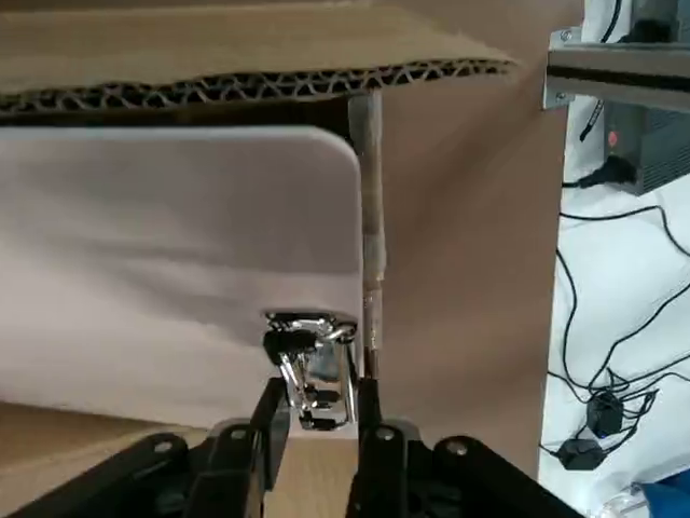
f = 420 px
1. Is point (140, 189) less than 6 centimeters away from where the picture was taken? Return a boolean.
false
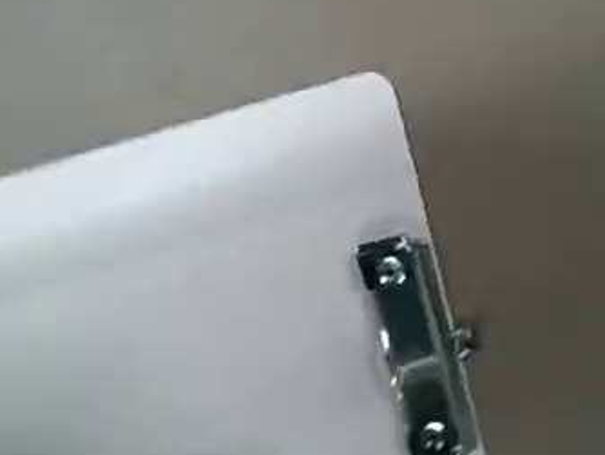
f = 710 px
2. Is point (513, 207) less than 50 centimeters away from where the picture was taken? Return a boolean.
true
